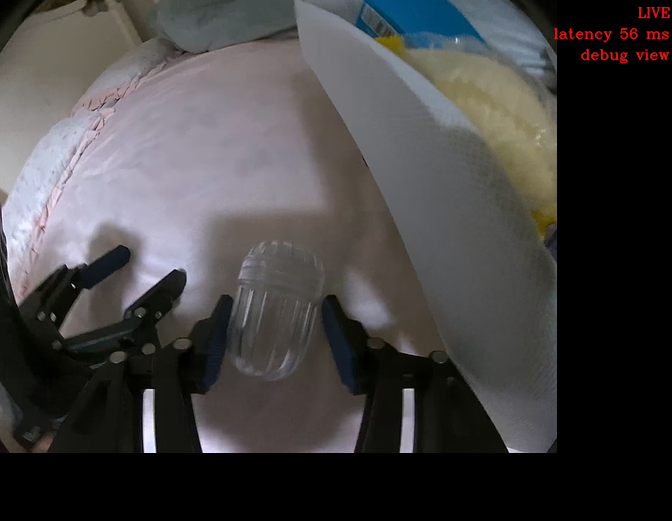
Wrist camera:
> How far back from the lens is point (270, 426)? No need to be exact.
8 centimeters.
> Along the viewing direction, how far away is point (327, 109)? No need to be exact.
18 centimeters.
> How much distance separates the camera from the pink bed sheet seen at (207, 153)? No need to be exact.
18 centimeters.
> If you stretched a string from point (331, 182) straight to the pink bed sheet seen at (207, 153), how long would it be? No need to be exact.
11 centimeters.
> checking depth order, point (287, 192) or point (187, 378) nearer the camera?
Point (187, 378).
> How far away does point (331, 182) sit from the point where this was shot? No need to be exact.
14 centimeters.
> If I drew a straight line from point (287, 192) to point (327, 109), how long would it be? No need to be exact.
10 centimeters.
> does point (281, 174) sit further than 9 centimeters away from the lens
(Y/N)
Y.
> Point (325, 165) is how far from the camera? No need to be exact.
15 centimeters.
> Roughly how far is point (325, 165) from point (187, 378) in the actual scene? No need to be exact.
14 centimeters.
